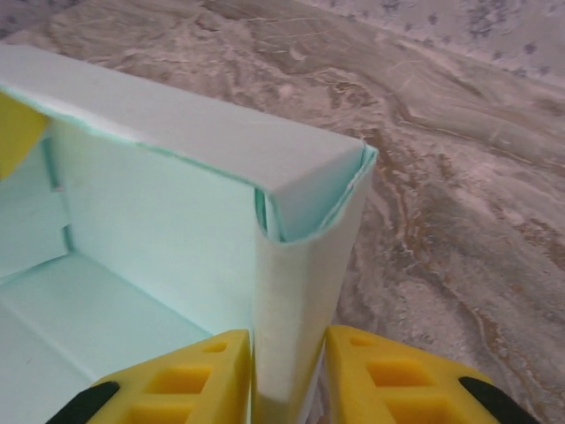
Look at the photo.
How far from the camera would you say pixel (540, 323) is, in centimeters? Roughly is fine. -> roughly 23 cm
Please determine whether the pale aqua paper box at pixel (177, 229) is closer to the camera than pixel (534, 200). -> yes
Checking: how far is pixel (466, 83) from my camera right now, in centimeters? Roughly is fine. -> roughly 38 cm
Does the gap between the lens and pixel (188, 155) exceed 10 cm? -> no
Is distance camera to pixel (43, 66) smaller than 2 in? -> no
